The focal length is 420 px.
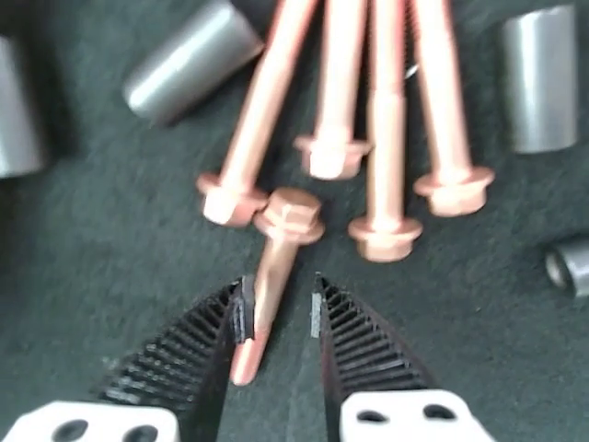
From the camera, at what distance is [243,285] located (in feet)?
0.398

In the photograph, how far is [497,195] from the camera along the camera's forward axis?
14.0 cm

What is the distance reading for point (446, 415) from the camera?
0.074 meters

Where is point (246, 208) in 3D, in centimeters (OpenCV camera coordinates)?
(-1.3, -0.2, 13.4)

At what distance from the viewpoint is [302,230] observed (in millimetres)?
137

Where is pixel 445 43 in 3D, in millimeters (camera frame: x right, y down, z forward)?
(44, -47, 117)

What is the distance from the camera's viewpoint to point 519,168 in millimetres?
135

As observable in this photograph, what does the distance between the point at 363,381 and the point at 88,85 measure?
114mm

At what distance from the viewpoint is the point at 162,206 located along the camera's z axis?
5.64 inches

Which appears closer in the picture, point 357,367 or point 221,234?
point 357,367

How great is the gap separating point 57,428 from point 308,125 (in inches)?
3.99

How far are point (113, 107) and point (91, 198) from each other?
0.108 ft

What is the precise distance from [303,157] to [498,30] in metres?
0.066

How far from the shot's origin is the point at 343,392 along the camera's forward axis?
0.079 metres

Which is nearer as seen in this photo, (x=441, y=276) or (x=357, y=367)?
(x=357, y=367)

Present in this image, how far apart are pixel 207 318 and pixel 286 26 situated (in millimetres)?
82

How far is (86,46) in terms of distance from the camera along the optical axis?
0.405 feet

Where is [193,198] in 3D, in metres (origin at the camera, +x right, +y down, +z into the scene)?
(-0.032, -0.005, 0.142)

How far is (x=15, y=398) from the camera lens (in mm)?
180

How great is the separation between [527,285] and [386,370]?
0.096m

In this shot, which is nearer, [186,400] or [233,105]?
[186,400]
